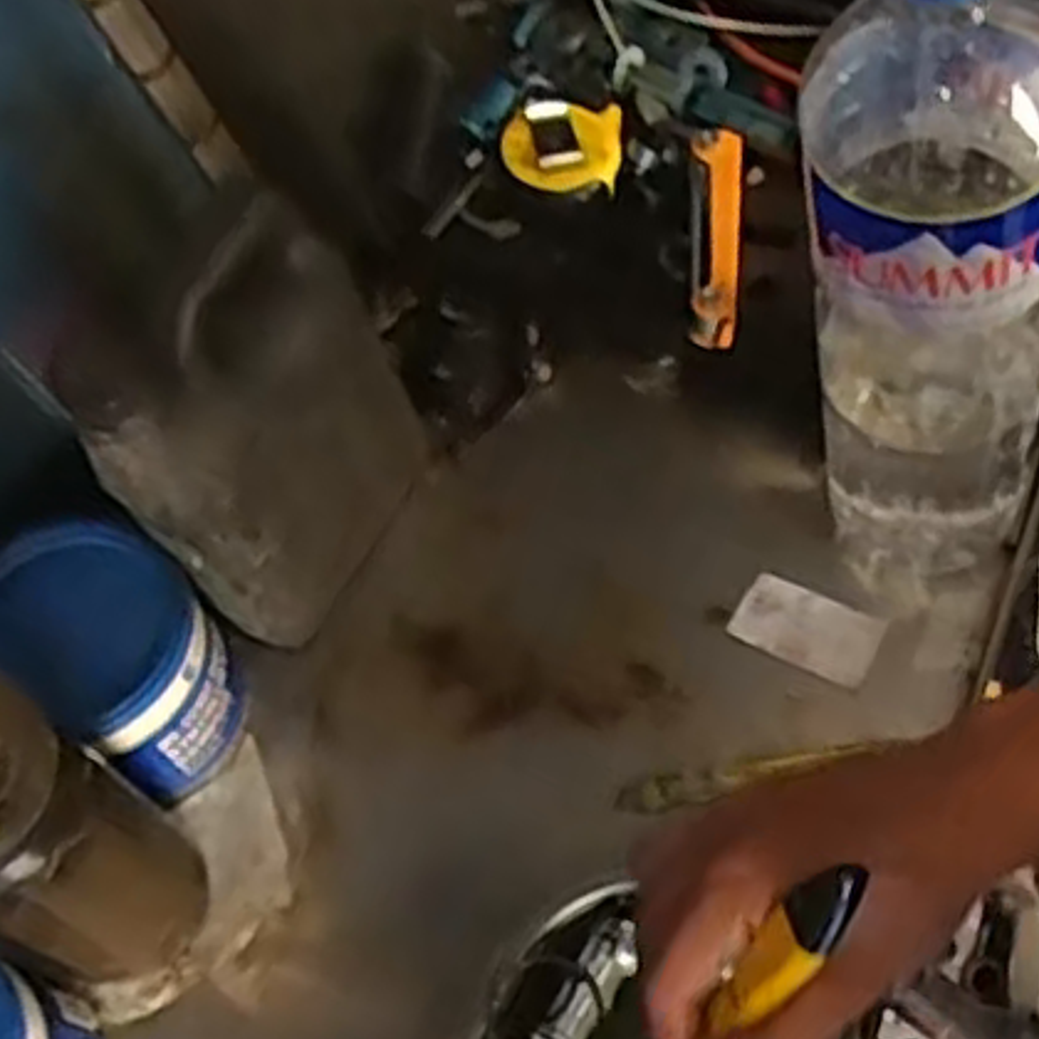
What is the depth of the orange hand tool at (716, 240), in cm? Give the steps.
Edges: (716, 128), (716, 352)
True size parallel to the image plane ~ 10.4 cm
Size in pixels = 352 - 128 = 224 px
Focal length ~ 1400 px
Depth = focal length * true size / size in pixels = 1400 * 10.4 / 224 = 65.0 cm
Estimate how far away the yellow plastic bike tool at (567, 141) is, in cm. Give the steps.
Edges: (497, 146), (623, 146)
True size parallel to the image plane ~ 6.1 cm
Size in pixels = 623 - 497 = 126 px
Depth = focal length * true size / size in pixels = 1400 * 6.1 / 126 = 67.8 cm
